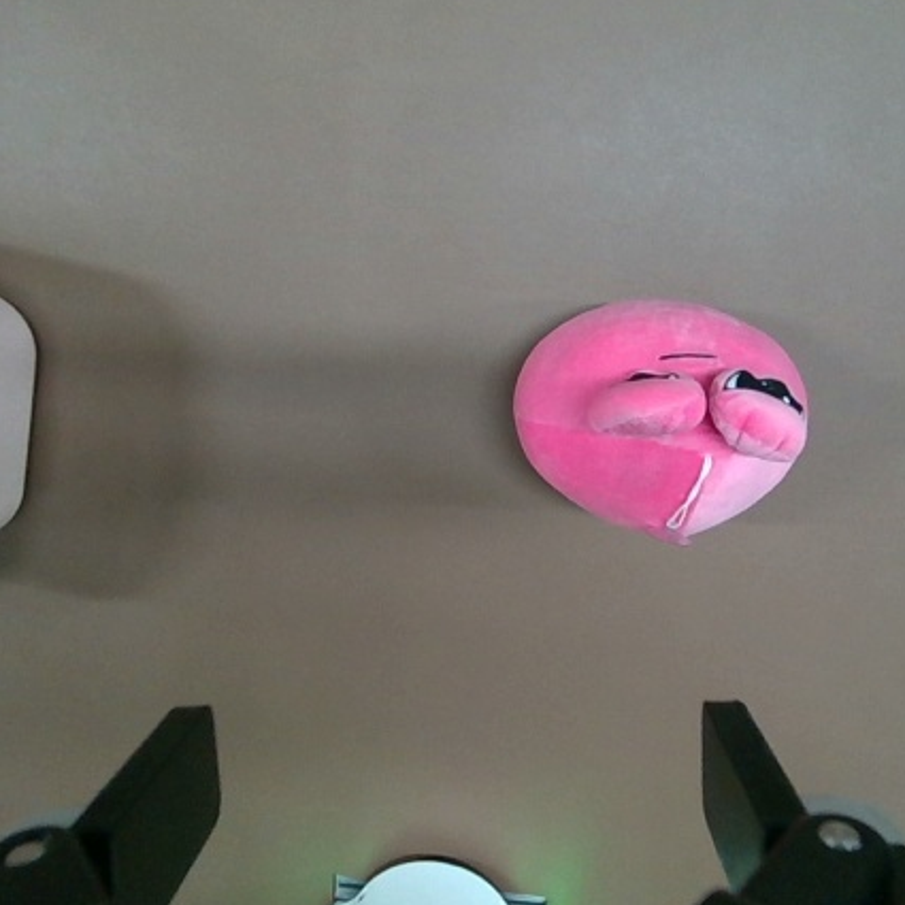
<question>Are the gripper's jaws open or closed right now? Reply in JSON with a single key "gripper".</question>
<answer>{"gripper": "open"}</answer>
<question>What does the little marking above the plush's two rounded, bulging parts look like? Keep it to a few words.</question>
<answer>A short, thin dark line</answer>
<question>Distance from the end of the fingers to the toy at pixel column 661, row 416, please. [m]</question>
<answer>That's about 0.277 m.</answer>
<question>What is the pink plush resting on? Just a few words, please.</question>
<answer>A plain grey-brown surface</answer>
